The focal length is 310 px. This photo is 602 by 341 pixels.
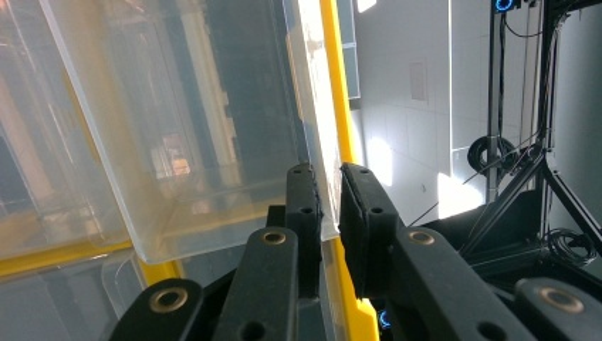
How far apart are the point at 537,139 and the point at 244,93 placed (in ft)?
5.105

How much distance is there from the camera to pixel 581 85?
161.7cm

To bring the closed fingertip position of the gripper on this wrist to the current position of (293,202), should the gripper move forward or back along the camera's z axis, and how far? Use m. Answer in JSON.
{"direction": "back", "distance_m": 0.028}

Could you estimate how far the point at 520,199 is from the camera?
1344 millimetres

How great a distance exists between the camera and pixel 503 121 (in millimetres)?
1583

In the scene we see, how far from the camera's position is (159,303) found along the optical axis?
0.181 ft

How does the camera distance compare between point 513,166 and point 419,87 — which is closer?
point 513,166

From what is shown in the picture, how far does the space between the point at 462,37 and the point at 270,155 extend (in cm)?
212.7

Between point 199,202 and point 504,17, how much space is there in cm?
166.4

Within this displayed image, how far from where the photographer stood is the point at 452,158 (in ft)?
7.307

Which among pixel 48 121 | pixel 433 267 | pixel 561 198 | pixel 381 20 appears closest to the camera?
pixel 433 267

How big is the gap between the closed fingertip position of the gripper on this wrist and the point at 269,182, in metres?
0.051

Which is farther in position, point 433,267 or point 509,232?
point 509,232

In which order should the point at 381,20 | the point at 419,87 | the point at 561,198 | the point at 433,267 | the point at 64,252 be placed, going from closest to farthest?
the point at 433,267 < the point at 64,252 < the point at 561,198 < the point at 419,87 < the point at 381,20

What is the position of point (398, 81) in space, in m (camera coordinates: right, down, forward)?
(0.835, -0.753, 2.622)

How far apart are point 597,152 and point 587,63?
1.761ft

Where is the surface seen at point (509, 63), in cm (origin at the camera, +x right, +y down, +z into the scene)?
(100.9, -51.7, 147.9)

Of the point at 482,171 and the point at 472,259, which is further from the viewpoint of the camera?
the point at 482,171

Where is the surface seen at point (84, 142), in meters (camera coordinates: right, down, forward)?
(-0.077, -0.010, 0.109)

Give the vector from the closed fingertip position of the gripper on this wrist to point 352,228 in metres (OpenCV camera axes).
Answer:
(0.006, 0.010, -0.026)

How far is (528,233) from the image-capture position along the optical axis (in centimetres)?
138.7

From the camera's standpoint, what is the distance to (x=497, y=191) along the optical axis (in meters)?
1.648

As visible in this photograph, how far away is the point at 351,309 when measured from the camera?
0.166 meters

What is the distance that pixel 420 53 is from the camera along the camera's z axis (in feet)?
7.406

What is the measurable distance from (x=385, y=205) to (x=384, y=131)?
3.130m

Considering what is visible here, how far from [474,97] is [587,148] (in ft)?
2.175

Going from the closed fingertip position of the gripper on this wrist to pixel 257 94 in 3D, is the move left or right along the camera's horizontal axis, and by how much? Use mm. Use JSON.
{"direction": "left", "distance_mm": 28}
